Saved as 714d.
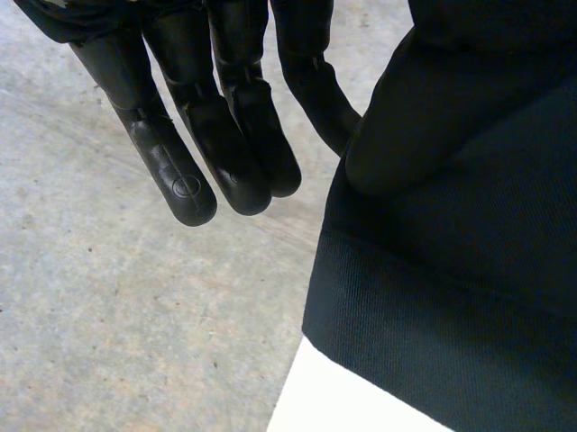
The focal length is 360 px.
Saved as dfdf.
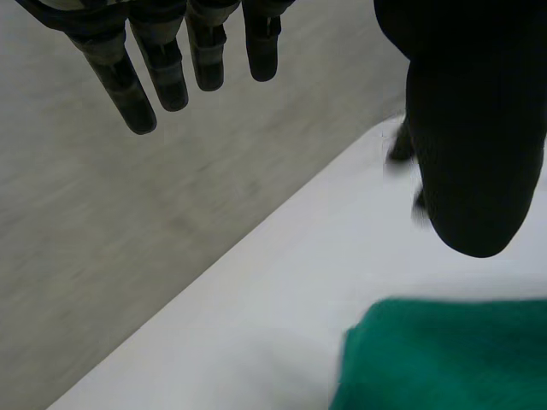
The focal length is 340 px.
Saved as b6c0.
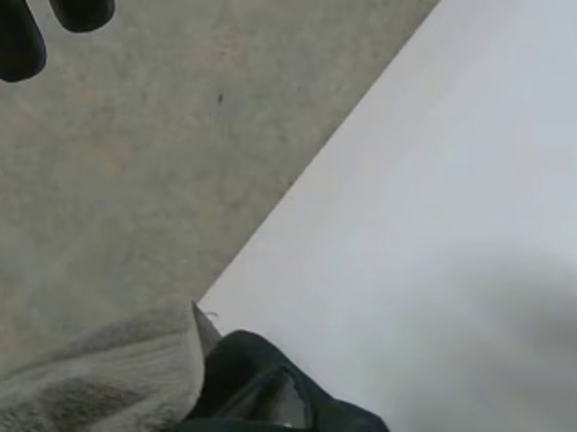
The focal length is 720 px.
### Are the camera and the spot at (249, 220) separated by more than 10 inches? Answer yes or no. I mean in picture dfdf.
yes

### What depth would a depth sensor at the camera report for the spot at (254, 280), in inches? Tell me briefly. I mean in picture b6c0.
I'd say 23 inches.

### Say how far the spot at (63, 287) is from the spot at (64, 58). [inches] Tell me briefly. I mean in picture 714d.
It comes to 13 inches.

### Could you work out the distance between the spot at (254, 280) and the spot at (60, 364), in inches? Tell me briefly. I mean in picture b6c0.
Roughly 10 inches.

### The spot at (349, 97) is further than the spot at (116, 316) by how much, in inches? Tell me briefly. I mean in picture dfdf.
I'd say 11 inches.

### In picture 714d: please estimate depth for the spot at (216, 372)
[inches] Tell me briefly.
Around 19 inches.

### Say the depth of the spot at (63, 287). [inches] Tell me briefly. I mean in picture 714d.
Close to 18 inches.

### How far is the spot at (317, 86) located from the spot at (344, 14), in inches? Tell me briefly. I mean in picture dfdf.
It's about 9 inches.

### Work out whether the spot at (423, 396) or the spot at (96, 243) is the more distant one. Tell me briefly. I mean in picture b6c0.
That would be the spot at (96, 243).

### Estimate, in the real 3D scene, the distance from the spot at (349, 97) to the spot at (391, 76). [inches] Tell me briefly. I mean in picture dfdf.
Roughly 7 inches.

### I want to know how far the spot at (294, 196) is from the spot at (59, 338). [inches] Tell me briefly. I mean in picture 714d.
Close to 14 inches.

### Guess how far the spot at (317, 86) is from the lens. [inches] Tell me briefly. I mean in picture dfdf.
Looks like 32 inches.

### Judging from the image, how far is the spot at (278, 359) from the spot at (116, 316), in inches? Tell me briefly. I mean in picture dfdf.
15 inches or so.

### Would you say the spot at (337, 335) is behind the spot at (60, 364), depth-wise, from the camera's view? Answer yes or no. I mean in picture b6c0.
yes

